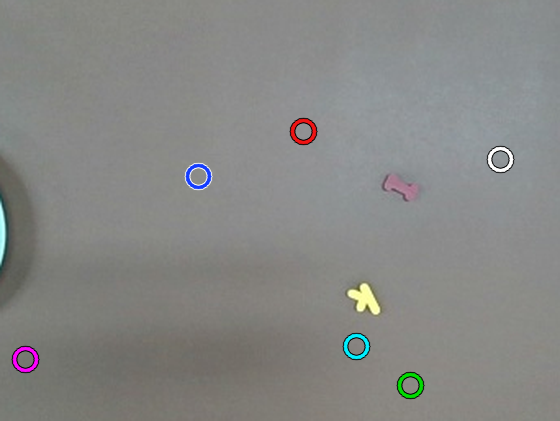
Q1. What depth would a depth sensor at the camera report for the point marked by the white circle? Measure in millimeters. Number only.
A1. 578

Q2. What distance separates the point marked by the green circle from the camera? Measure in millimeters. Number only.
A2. 599

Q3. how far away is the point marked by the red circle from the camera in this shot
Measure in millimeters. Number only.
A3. 588

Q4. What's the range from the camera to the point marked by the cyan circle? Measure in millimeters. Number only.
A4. 600

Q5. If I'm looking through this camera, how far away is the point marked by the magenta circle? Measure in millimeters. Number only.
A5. 621

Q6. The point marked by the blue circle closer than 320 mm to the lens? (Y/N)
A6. N

